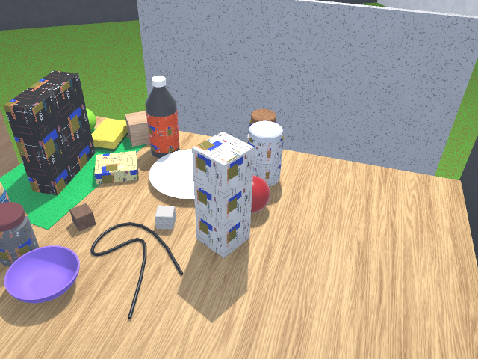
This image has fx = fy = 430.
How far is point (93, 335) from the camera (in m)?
0.638
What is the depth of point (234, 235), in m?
0.757
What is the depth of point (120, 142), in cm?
105.3
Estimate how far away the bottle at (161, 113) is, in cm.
98.5
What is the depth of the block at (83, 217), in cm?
82.3
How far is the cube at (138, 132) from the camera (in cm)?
106.2
